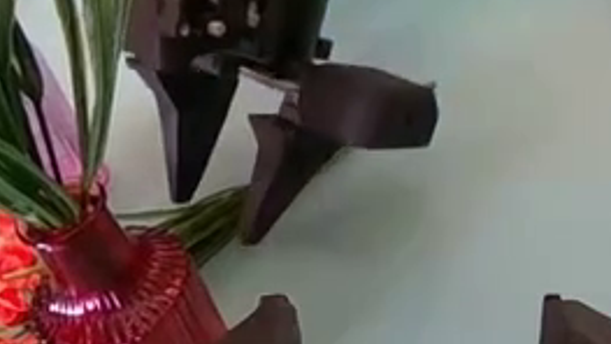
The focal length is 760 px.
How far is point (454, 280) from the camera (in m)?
0.344
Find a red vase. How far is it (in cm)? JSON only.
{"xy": [128, 321], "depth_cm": 25.2}
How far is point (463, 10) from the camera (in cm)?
49.7
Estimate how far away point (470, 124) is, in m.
0.418
